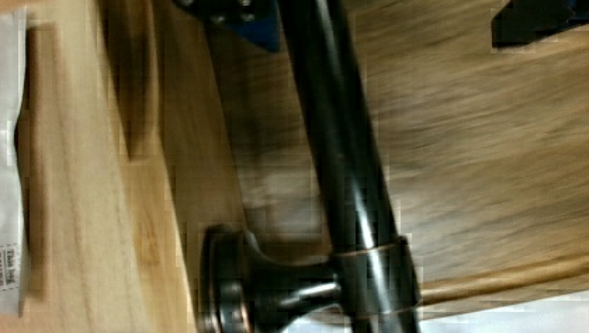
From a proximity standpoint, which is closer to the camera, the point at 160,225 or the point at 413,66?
the point at 160,225

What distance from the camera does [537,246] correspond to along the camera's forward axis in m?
0.201

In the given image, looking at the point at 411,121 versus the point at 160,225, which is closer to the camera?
the point at 160,225

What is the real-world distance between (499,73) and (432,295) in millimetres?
110

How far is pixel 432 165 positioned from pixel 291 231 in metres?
0.074

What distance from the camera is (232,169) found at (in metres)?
0.206

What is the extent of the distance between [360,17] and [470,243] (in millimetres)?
121

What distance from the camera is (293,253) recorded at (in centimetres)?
20.9

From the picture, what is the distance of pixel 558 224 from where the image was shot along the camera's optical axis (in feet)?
0.656

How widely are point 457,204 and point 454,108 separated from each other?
45mm

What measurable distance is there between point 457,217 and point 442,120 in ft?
0.152

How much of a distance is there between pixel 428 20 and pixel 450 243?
107mm

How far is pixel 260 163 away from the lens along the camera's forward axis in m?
0.212

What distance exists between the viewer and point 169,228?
0.437 feet

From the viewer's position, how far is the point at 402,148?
0.678 feet

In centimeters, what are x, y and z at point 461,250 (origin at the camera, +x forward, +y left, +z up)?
(20.3, -7.8, -4.0)

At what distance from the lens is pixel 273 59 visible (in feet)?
0.702

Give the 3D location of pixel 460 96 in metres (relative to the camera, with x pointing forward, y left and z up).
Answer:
(0.205, -0.079, 0.033)

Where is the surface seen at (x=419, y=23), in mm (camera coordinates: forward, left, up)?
(209, -61, 69)

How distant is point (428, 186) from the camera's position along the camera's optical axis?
205 mm

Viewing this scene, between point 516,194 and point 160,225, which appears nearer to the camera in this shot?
point 160,225
